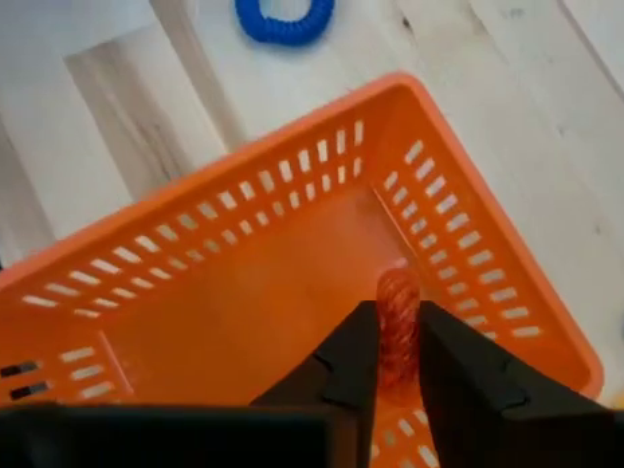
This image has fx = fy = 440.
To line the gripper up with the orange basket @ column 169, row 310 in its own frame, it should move 8.4 centimetres left and 2.9 centimetres down.
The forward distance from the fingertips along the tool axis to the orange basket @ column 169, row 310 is 5.4 centimetres.
